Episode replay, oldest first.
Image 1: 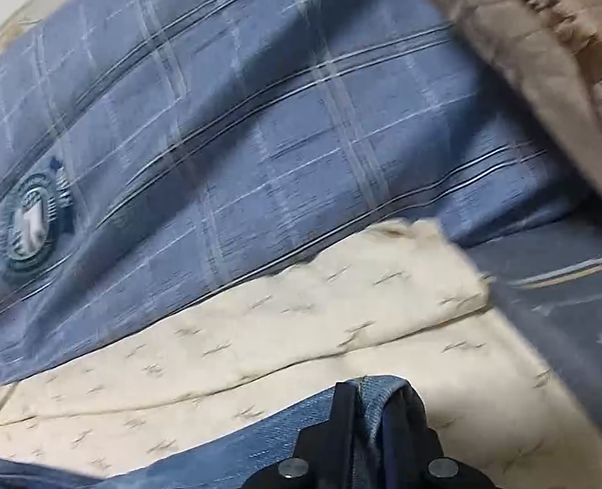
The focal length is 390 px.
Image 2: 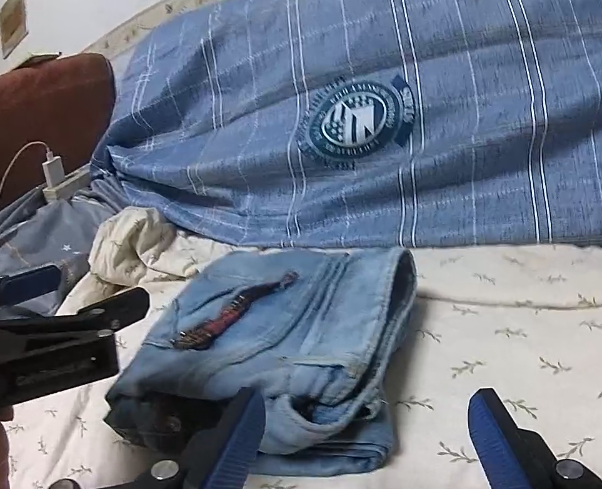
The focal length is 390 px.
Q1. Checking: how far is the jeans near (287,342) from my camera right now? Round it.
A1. From where the picture was taken, the jeans near (287,342) is about 26 cm away.

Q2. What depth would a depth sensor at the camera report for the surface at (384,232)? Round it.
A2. The surface at (384,232) sits 44 cm from the camera.

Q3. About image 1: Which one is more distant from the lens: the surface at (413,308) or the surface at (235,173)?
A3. Comparing how far the surface at (413,308) and the surface at (235,173) are from the camera, the farther is the surface at (235,173).

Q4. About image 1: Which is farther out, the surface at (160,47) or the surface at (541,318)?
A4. Of the surface at (160,47) and the surface at (541,318), the one sitting further away is the surface at (160,47).

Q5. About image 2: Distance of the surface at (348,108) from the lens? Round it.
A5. The distance from the camera to the surface at (348,108) is 48 cm.

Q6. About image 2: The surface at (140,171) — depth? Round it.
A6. The range from the camera to the surface at (140,171) is 59 cm.

